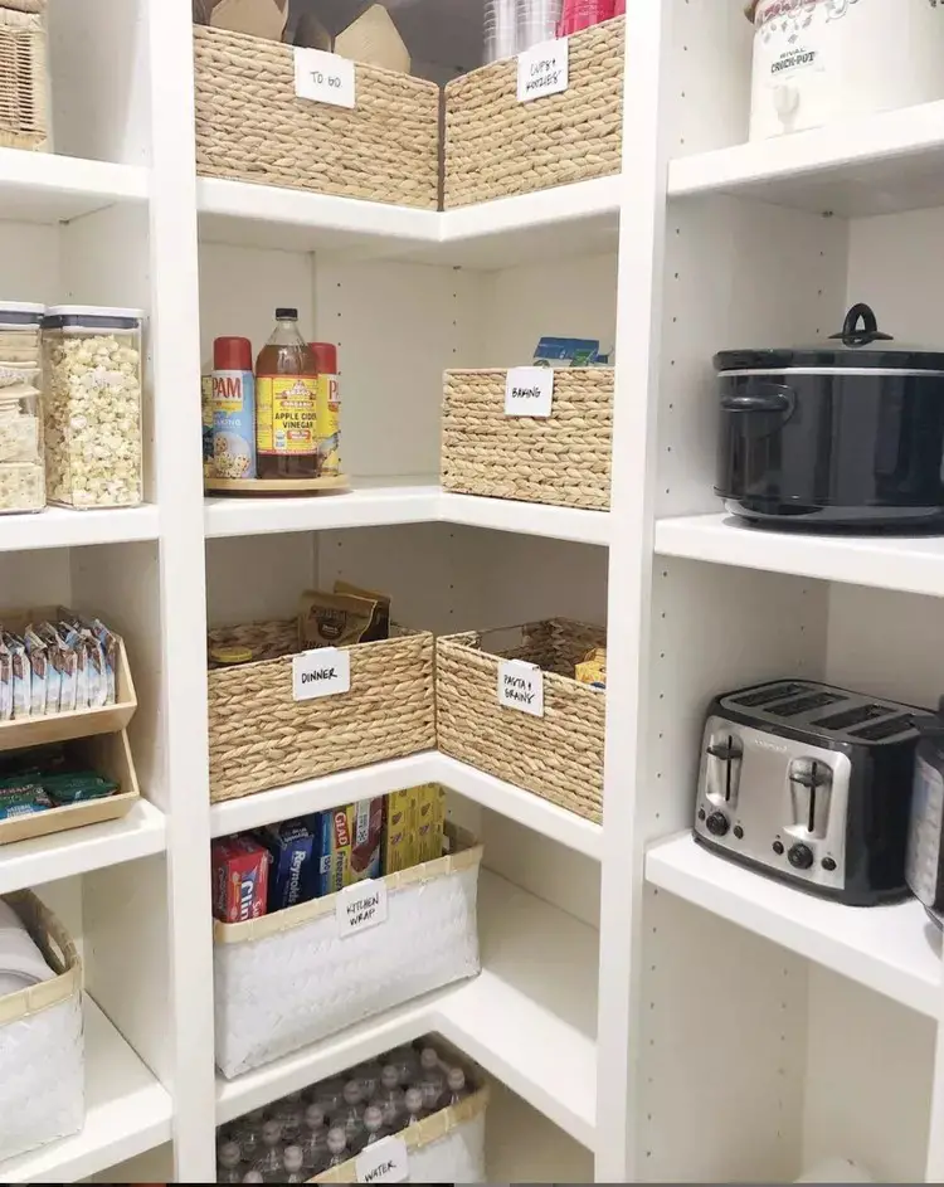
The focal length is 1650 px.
The camera sees the clear food storage container at column 93, row 405 at a depth of 2.02 m.
Looking through the camera, the woven wicker basket at column 312, row 131 is about 2.19 m away.
In the real scene, the clear food storage container at column 93, row 405 and the white basket labeled kitchen wrap at column 336, row 967 are separated by 0.85 m, point to point.
